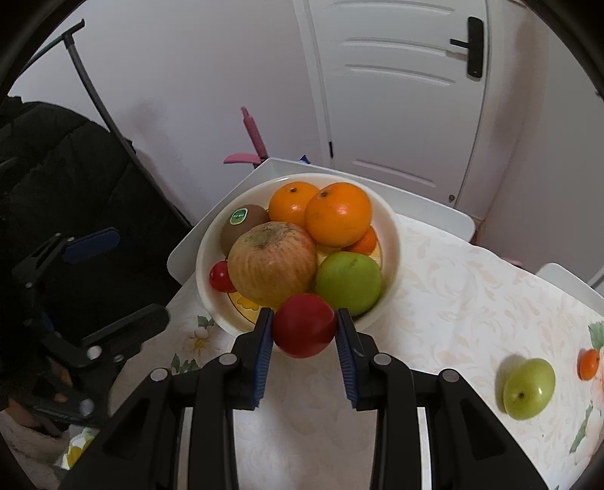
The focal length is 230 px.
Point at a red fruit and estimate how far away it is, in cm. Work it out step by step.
Location: (304, 325)
Opposite edges: (280, 349), (327, 303)
Size in the image = √((327 - 280)² + (349 - 303)²) = 66 px
True size ≈ 3.3 cm
Distance from the camera = focal length · true size / size in the image = 230 · 3.3 / 66 = 11.5 cm
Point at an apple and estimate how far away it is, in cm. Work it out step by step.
Location: (272, 262)
Opposite edges: (234, 287), (312, 240)
Size in the image = √((312 - 234)² + (287 - 240)²) = 91 px
True size ≈ 6.8 cm
Distance from the camera = focal length · true size / size in the image = 230 · 6.8 / 91 = 17.2 cm
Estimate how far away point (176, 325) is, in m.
0.210
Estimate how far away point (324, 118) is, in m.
1.068
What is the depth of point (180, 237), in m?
0.518
